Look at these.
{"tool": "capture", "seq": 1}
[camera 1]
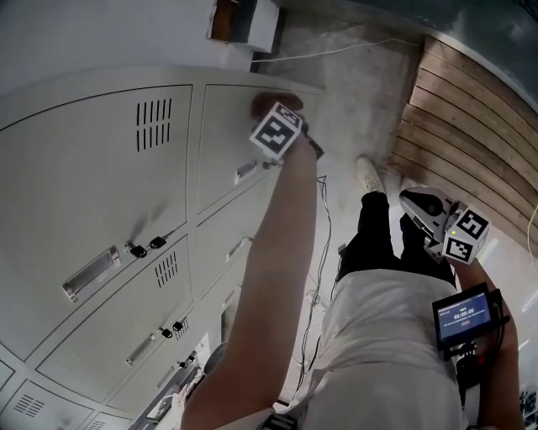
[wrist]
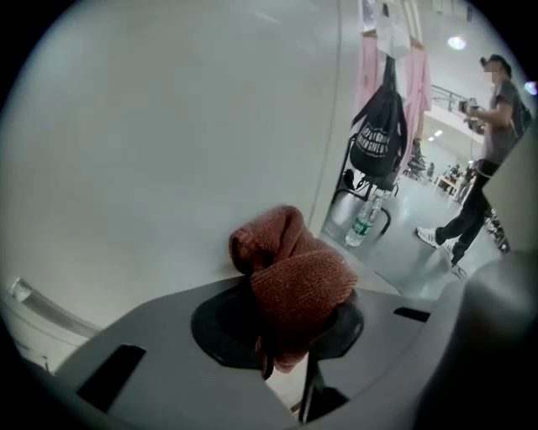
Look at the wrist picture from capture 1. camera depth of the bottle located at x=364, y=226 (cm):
52.6
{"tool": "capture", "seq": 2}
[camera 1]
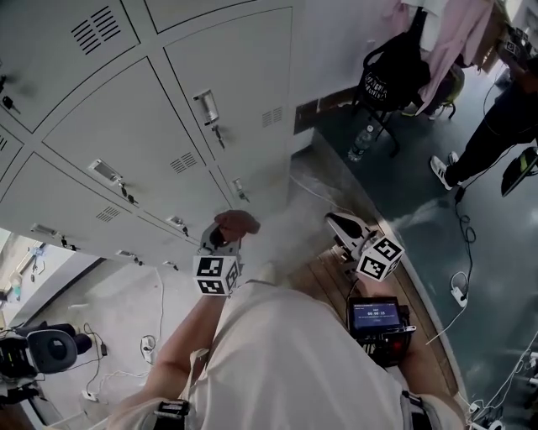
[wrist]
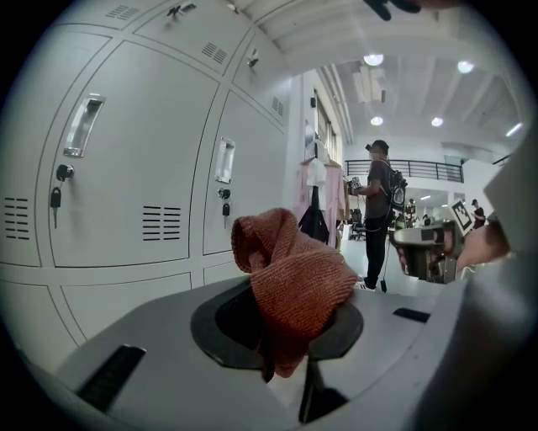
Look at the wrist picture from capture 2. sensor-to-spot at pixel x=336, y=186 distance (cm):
118.6
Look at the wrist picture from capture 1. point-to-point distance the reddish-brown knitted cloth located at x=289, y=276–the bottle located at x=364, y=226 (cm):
63.0
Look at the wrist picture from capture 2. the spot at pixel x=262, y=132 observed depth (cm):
34.6
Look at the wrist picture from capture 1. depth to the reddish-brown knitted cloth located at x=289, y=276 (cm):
7.2
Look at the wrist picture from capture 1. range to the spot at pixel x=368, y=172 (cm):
52.7
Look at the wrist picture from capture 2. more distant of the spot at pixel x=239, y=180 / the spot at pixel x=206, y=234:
spot at pixel x=239, y=180
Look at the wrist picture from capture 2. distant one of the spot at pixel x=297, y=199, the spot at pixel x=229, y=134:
spot at pixel x=297, y=199
